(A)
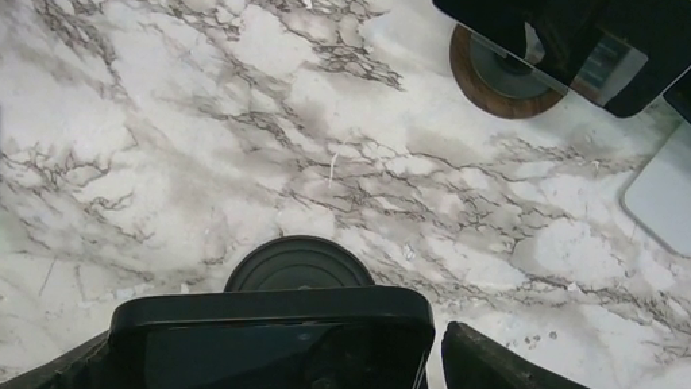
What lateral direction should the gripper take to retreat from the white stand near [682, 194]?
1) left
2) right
1) left
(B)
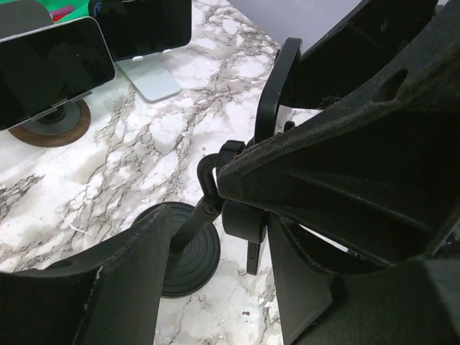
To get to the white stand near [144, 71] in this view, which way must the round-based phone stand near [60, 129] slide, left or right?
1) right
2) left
1) right
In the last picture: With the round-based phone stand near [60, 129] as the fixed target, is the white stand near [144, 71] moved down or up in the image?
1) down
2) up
1) down
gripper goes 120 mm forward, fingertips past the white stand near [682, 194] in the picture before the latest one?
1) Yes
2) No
2) No
